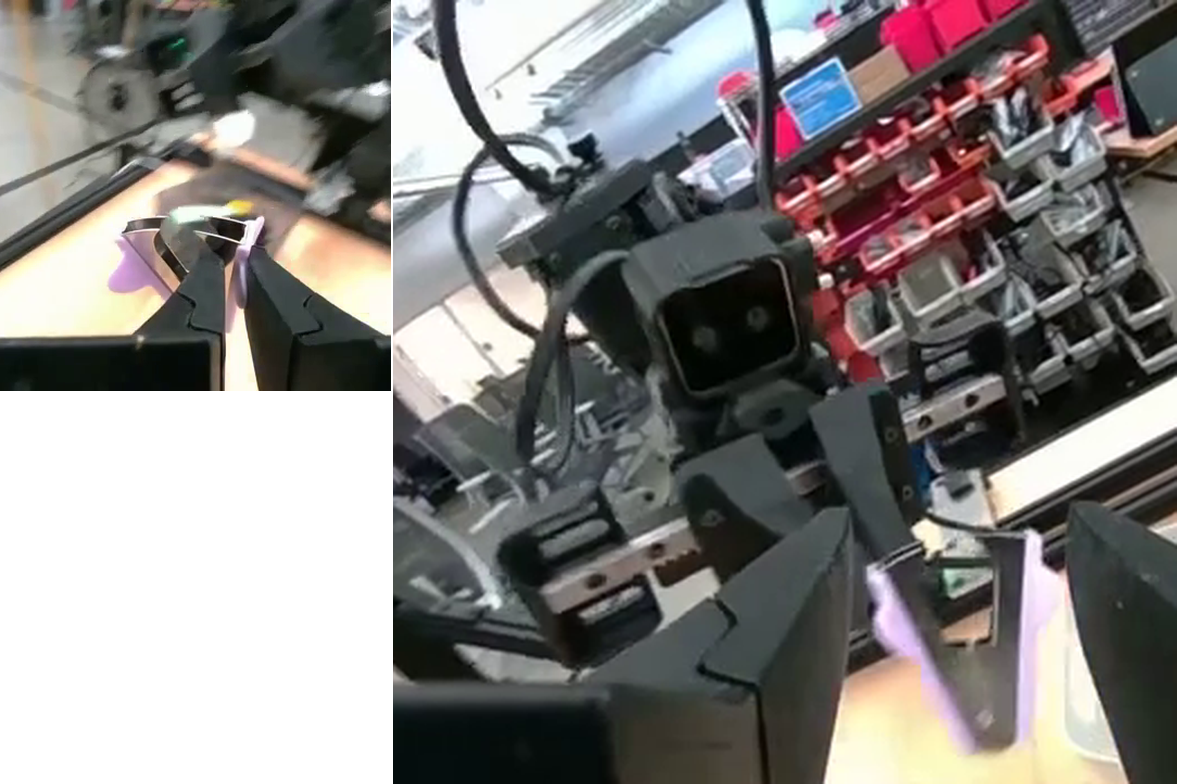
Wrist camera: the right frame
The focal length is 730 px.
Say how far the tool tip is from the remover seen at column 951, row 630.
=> 79 mm
